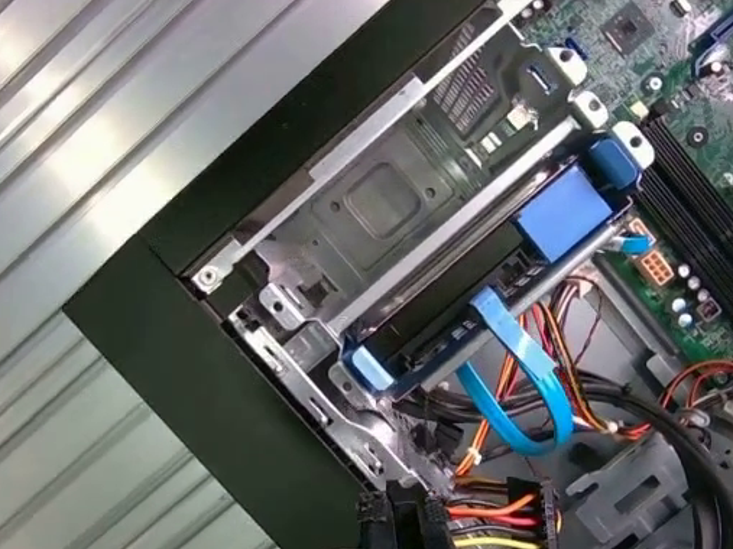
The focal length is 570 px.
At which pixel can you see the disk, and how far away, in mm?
[531, 253], 196 mm

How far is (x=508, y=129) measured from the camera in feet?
0.848

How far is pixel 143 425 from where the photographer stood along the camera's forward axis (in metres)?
0.352

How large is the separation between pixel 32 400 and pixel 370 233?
238 mm

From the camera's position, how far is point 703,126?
329 mm

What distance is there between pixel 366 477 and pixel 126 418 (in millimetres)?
228

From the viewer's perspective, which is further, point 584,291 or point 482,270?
point 584,291

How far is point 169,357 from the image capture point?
178 millimetres

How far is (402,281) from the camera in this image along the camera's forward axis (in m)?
0.198

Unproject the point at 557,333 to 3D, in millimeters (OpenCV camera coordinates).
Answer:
(102, 31, 305)

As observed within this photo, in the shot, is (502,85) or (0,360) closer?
(502,85)

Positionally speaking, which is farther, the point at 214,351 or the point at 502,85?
the point at 502,85

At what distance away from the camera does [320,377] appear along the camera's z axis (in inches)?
7.71

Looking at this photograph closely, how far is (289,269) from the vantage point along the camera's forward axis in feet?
0.735

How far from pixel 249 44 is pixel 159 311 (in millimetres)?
226

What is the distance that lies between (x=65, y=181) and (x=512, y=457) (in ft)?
1.065

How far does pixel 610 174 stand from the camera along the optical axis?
7.37 inches

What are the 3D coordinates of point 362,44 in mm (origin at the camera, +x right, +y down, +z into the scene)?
(-1, -68, 173)
